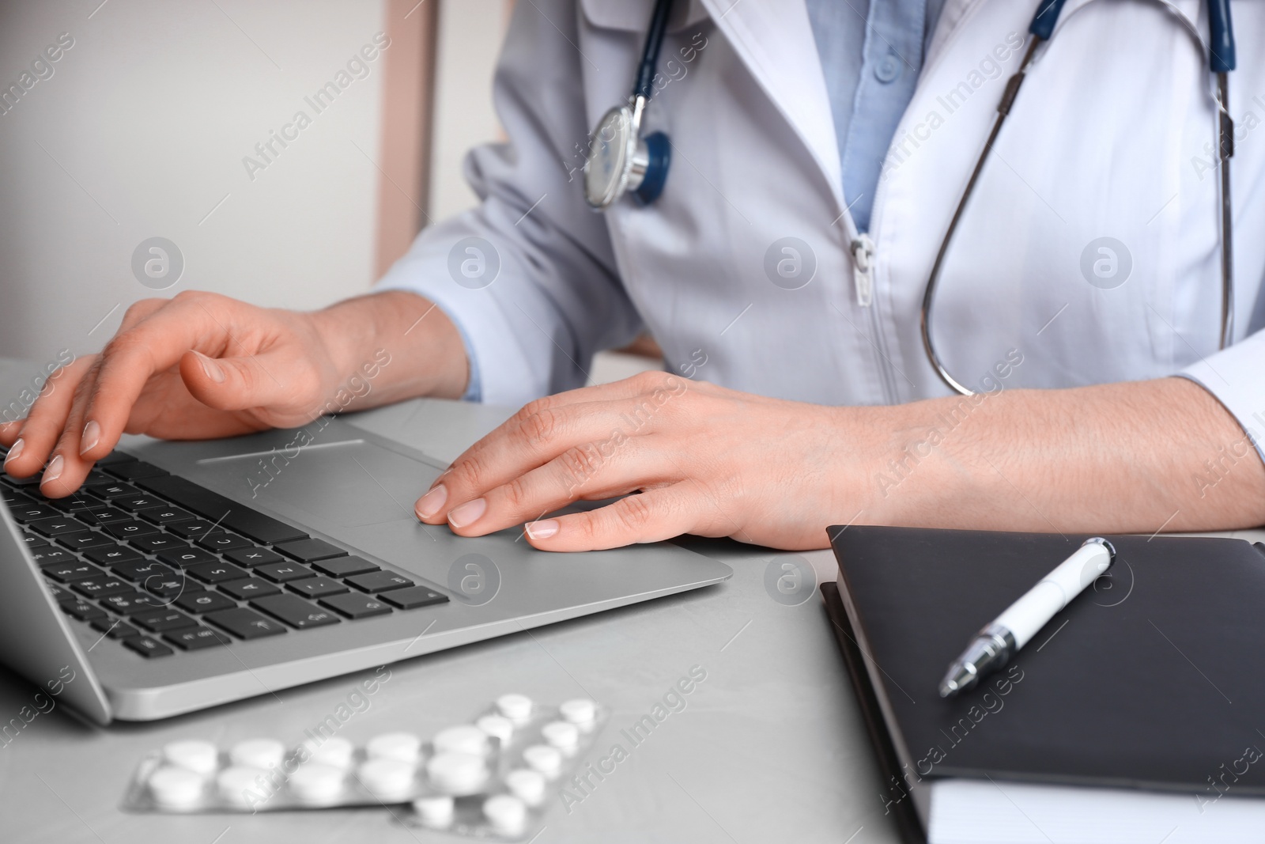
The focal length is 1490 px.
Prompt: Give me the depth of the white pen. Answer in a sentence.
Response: The white pen lies at roughly 24.5 inches from the camera.

